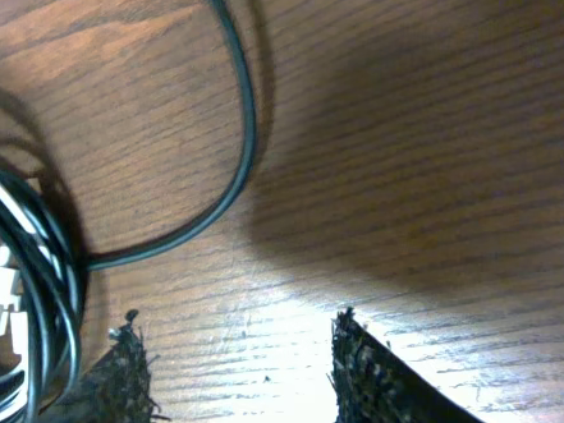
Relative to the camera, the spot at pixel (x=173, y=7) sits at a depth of 144 millimeters.
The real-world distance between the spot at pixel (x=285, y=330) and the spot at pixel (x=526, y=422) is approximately 71 millimeters.
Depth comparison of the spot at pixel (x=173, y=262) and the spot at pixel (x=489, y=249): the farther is the spot at pixel (x=173, y=262).
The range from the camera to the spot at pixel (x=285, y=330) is 140 millimeters.
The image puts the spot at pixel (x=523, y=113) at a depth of 120 millimeters.
